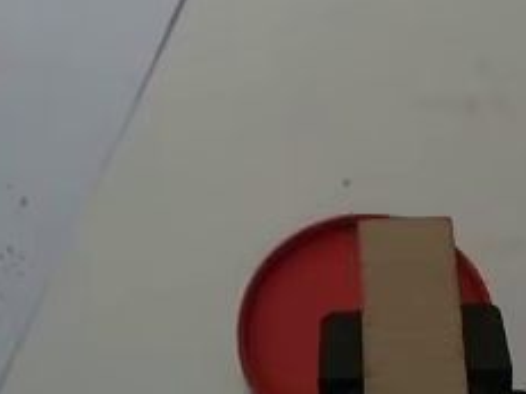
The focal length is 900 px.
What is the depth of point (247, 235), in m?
0.250
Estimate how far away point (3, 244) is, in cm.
24.2
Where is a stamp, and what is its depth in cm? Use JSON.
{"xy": [413, 310], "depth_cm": 15.5}
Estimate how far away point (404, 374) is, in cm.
14.9
